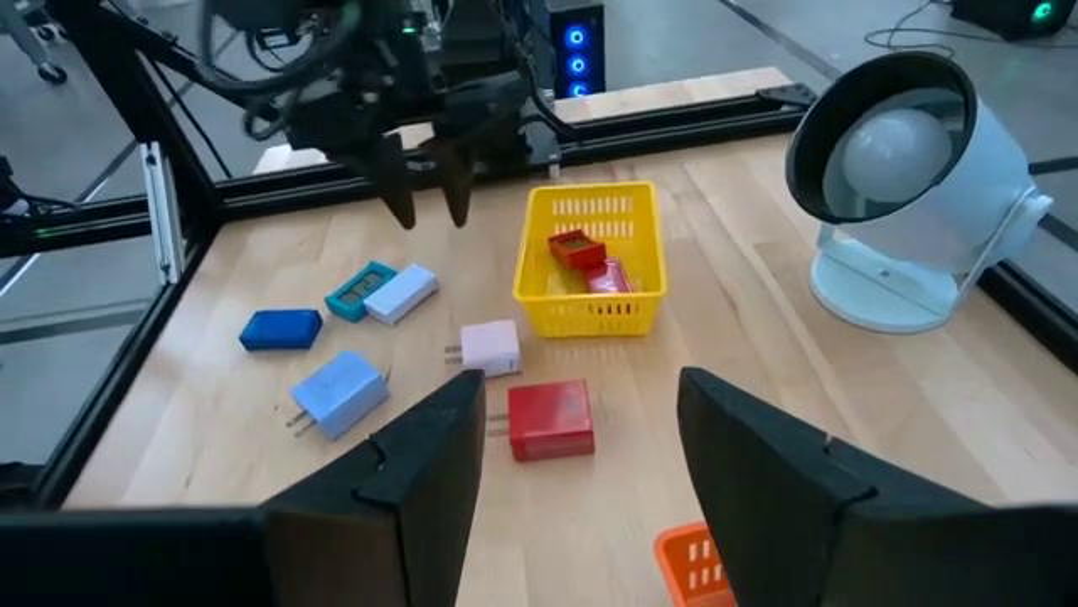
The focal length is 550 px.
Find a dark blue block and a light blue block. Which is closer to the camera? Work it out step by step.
Dark blue block: pixel (282, 329), depth: about 47.1 cm
Light blue block: pixel (339, 395), depth: about 39.5 cm
Depths: 39.5 < 47.1
Closer to the camera: light blue block
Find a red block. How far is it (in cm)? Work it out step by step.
Location: (548, 405)
Edge pixels: (508, 425), (590, 416)
Size in pixels = sqrt((590 - 508)^2 + (425 - 416)^2) = 82 px
True size: about 5.4 cm
Depth = focal length * true size / size in pixels = 550 * 5.4 / 82 = 36.2 cm
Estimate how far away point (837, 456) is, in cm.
6.8
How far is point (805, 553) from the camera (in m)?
0.065
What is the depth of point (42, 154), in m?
2.956
